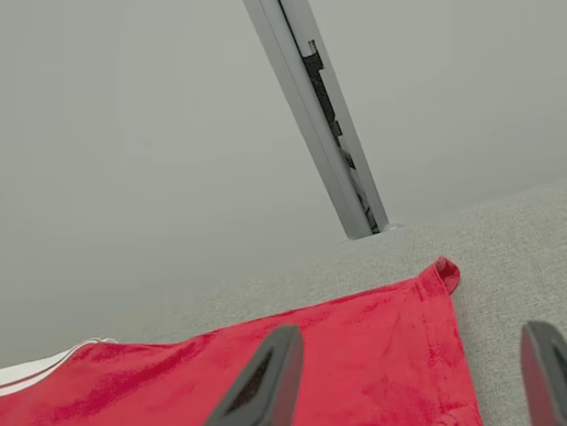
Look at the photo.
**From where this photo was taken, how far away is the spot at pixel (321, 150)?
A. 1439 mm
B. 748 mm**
B

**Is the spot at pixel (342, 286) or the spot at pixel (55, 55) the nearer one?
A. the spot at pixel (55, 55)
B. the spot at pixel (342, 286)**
B

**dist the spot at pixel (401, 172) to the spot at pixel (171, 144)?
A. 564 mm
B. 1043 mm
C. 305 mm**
C

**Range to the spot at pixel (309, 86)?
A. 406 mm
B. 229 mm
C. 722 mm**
C

